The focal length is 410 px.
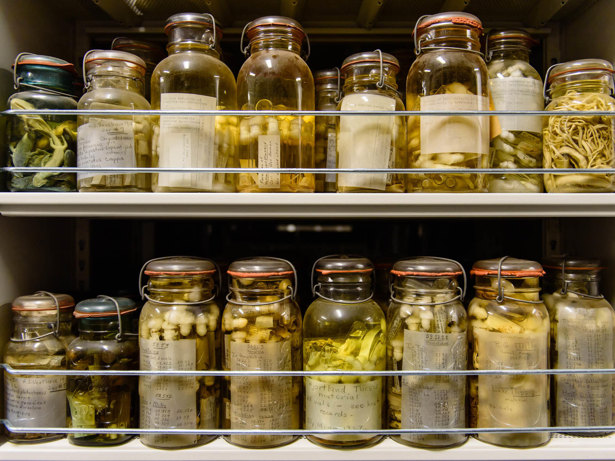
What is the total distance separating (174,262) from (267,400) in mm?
270

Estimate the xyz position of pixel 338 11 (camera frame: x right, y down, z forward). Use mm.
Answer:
(68, -487, 907)

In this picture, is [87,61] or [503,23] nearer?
[87,61]

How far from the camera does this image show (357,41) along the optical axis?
0.95m

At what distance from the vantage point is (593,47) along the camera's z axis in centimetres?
81

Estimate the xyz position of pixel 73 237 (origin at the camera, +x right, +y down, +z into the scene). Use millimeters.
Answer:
(-549, 15, 971)

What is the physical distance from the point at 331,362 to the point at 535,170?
0.44 meters

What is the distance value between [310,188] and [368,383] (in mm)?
331

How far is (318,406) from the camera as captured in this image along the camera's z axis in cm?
66

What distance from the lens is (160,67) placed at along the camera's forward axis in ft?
2.34

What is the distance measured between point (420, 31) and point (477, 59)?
0.36ft

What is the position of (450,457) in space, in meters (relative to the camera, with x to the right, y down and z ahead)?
(0.23, 0.36, 0.64)

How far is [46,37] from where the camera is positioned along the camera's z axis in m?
0.85

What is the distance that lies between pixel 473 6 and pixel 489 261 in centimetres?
57

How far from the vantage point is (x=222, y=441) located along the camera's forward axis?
26.9 inches

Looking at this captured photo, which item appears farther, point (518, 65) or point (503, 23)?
point (503, 23)

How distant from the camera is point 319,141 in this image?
2.52ft

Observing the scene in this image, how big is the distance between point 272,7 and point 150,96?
0.34 meters

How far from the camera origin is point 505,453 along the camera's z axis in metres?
0.65

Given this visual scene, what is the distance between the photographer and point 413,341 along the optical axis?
0.66m

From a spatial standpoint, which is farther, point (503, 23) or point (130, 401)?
point (503, 23)
